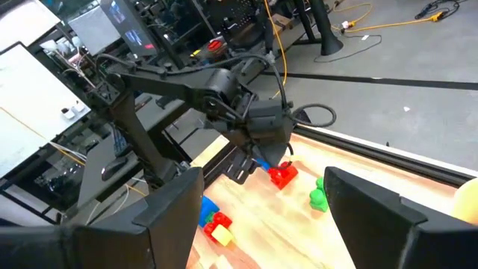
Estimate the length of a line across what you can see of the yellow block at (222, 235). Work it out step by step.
True span ≈ 4.2 cm
Endpoints: (216, 228), (229, 242)
Apparent span = √((229 − 216)² + (242 − 228)²) = 19 px
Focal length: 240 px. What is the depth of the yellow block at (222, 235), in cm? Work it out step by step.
Distance from the camera = focal length × true span ÷ apparent span = 240 × 4.2 ÷ 19 = 53.1 cm
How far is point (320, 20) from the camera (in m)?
2.766
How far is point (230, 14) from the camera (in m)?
2.196
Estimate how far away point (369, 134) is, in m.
1.755
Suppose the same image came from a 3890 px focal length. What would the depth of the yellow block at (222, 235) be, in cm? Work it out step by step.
Distance from the camera = focal length × true span ÷ apparent span = 3890 × 4.2 ÷ 19 = 859.9 cm
